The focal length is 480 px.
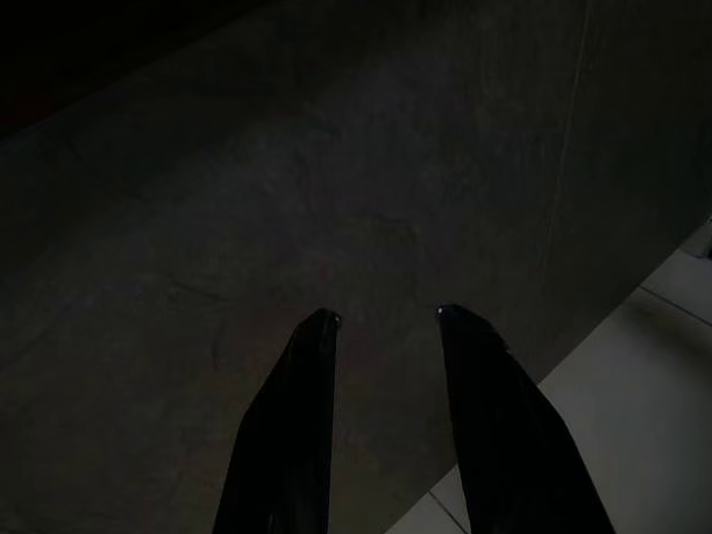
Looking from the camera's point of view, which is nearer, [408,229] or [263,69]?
[263,69]

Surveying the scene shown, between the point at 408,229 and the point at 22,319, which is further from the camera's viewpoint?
the point at 408,229

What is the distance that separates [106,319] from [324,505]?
6.37 inches

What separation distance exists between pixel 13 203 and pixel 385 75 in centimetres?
16.2

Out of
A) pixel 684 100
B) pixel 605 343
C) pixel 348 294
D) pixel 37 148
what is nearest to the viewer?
pixel 37 148

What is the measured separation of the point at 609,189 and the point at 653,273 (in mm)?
551

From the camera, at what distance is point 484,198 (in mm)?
341

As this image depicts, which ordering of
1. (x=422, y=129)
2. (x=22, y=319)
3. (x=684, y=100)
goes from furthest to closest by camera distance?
1. (x=684, y=100)
2. (x=422, y=129)
3. (x=22, y=319)

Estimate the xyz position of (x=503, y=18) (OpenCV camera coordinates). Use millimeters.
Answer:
(79, -134, 251)

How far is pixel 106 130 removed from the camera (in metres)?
0.162

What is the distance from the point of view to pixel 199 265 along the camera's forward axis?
0.218 m

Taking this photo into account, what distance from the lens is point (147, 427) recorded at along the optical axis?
0.837ft

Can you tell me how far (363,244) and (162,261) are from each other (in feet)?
0.393

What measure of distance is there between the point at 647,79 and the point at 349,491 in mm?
489

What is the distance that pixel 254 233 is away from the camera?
8.93 inches

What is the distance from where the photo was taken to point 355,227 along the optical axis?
27.0 cm

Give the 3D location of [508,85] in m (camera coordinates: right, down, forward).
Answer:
(0.093, -0.111, 0.286)

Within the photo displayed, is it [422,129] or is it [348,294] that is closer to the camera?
[422,129]

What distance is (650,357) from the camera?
854 mm

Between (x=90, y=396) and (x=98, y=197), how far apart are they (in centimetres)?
10.3

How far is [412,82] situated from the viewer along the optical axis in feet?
0.774

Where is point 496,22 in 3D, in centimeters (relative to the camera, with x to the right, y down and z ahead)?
(7.5, -13.1, 24.9)

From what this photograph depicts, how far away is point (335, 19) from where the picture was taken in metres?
0.192
